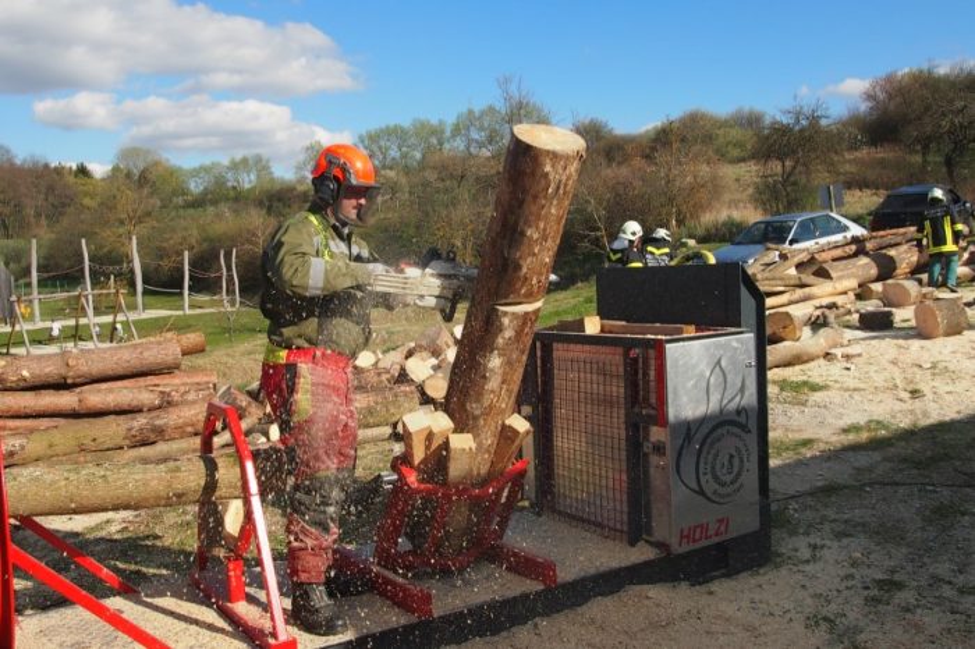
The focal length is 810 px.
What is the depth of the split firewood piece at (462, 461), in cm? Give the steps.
Endpoints: (461, 433), (461, 483)
Real size ≈ 21.1 cm
Size in pixels = 483 − 433 = 50 px
Depth = focal length × real size ÷ size in pixels = 810 × 21.1 ÷ 50 = 341.8 cm
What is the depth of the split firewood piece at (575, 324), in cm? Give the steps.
Endpoints: (548, 328), (601, 328)
Real size ≈ 29.5 cm
Size in pixels = 601 − 548 = 53 px
Depth = focal length × real size ÷ size in pixels = 810 × 29.5 ÷ 53 = 450.8 cm
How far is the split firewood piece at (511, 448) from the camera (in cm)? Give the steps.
Endpoints: (525, 418), (489, 477)
Real size ≈ 30.1 cm
Size in pixels = √((525 − 489)² + (477 − 418)²) = 69 px
Depth = focal length × real size ÷ size in pixels = 810 × 30.1 ÷ 69 = 353.3 cm
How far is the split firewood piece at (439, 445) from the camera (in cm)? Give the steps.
Endpoints: (441, 411), (432, 480)
Real size ≈ 29.6 cm
Size in pixels = √((441 − 432)² + (480 − 411)²) = 70 px
Depth = focal length × real size ÷ size in pixels = 810 × 29.6 ÷ 70 = 342.5 cm
